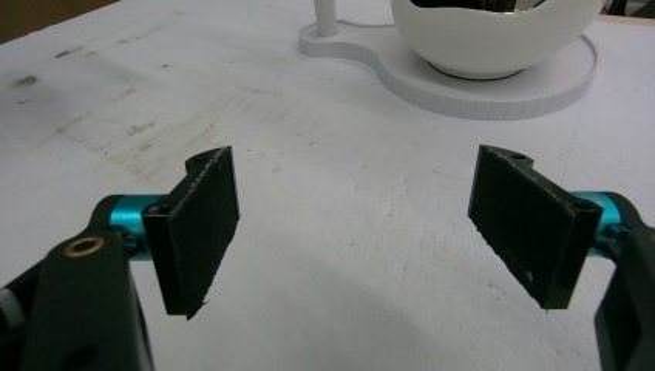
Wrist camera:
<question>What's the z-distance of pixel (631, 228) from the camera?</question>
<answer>8 cm</answer>
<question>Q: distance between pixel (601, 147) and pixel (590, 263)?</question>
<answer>9 cm</answer>
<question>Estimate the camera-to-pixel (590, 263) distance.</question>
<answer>15 cm</answer>
